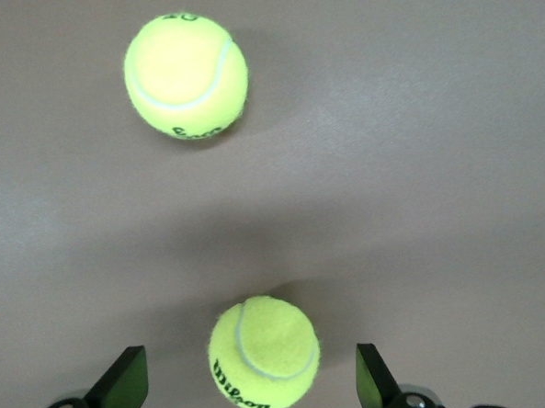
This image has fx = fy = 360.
For the fingers to line up with the tennis ball seen at x=186, y=73, the hand should shift 0.03 m to the left.
The gripper's remaining advance to be level with the tennis ball seen at x=186, y=73 is 0.03 m.
